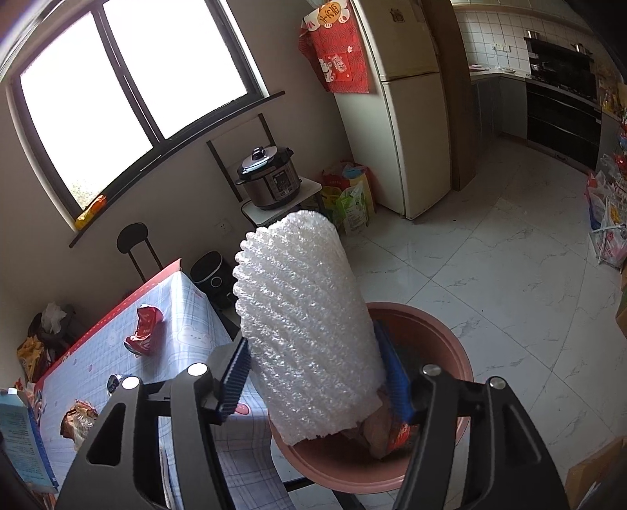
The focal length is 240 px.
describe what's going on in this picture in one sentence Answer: a gripper is holding a roll of white bubble wrap over a round tub, in a tiled room that opens onto a kitchen.
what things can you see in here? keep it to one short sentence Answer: a roll of bubble wrap, a round tub, a table with a checked cloth, a fridge, a cooker on a chair, a window and some bags.
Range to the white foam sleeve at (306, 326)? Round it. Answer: 10 cm.
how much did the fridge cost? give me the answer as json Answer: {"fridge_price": null, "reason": "can't tell the price from a photo"}
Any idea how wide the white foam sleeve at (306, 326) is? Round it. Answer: 5 cm.
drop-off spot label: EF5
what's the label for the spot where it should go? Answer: it's EF5
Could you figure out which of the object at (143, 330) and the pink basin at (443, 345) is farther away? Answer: The object at (143, 330).
